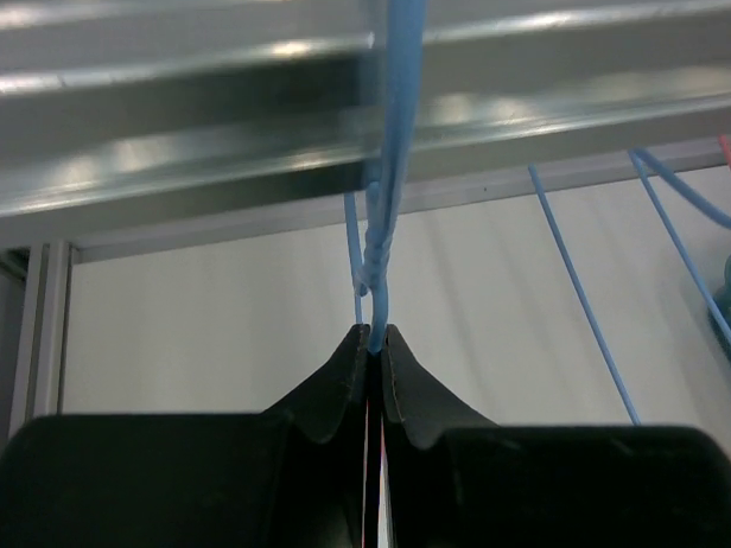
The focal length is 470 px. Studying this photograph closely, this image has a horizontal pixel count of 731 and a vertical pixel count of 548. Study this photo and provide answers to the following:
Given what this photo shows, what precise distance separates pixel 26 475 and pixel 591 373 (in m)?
0.591

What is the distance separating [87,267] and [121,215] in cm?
60.4

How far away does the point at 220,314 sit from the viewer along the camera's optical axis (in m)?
0.558

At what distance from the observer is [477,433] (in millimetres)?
33

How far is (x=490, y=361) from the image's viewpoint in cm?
54.1

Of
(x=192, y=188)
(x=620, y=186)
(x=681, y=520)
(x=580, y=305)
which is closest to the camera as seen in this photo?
(x=681, y=520)

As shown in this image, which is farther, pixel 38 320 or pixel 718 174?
pixel 718 174

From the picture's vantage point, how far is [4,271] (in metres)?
0.563

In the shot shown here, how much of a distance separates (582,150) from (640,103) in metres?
0.010

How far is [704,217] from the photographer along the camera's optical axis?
64.1 cm

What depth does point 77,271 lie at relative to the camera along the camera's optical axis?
579 millimetres

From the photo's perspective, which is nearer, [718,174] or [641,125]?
[641,125]

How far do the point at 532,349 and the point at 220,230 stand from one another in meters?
0.421

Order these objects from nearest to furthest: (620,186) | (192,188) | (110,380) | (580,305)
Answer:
(192,188)
(110,380)
(580,305)
(620,186)

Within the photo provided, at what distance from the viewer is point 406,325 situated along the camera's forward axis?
1.832 feet

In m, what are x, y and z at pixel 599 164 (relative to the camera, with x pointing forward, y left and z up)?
(0.669, -0.342, 0.160)

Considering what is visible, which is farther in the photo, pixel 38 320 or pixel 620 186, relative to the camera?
pixel 620 186

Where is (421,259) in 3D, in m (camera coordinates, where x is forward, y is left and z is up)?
(0.599, -0.073, 0.019)

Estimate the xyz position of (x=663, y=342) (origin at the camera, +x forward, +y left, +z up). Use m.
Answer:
(0.556, -0.365, -0.083)

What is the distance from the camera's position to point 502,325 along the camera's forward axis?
0.562m

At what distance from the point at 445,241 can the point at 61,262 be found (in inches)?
18.88

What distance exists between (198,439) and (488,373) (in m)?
0.536

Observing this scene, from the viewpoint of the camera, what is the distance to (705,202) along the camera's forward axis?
63.9 cm
